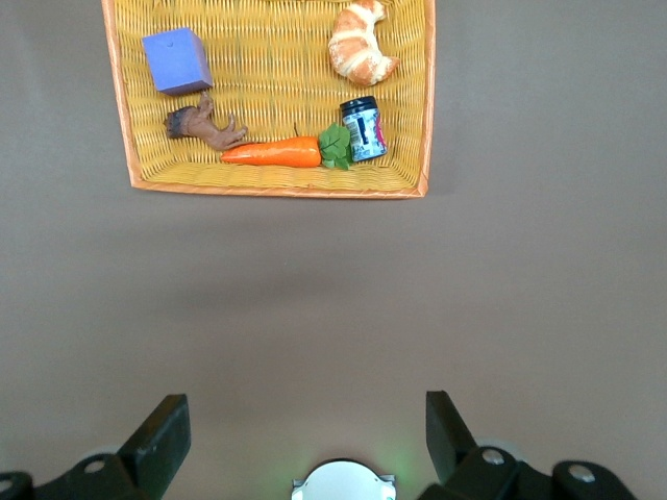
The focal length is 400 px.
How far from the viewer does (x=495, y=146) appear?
1.876 feet

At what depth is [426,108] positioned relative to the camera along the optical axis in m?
0.509

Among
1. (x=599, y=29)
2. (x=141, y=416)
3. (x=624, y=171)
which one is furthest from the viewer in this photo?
(x=141, y=416)

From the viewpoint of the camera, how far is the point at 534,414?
26.52 inches

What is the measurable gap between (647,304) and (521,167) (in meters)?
0.303

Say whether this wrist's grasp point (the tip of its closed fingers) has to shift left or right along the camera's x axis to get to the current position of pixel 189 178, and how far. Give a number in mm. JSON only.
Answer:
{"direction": "left", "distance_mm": 188}

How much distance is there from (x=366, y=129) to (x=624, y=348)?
540 mm

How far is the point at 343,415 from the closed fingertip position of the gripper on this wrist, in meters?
0.557

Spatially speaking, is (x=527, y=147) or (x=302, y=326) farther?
(x=302, y=326)

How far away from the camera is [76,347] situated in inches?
25.76

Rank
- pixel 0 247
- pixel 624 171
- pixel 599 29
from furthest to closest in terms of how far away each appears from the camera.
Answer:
pixel 0 247 > pixel 624 171 > pixel 599 29

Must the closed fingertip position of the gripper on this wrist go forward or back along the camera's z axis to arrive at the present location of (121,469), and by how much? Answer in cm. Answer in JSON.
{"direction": "back", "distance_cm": 6.1}

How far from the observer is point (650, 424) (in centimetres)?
67.3

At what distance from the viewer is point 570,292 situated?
62.1 centimetres

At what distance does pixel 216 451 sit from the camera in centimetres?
69.8

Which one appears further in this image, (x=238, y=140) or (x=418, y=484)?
(x=418, y=484)

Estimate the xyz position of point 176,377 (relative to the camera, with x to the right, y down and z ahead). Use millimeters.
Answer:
(-263, 208, 663)

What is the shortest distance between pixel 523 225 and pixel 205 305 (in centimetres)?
50.1

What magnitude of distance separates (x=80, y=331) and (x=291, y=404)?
363 millimetres

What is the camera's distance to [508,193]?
0.587 m

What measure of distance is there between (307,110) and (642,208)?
0.509m

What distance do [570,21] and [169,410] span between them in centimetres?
65.0

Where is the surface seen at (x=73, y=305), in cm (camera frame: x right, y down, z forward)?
(-41.9, 8.6, 63.8)

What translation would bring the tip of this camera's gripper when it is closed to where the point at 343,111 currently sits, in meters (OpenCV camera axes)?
(0.021, -0.246, 0.372)

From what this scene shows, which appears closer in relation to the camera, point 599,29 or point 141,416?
point 599,29

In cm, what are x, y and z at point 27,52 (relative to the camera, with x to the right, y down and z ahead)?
(-42.5, -27.5, 55.2)

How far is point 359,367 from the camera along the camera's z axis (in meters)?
0.656
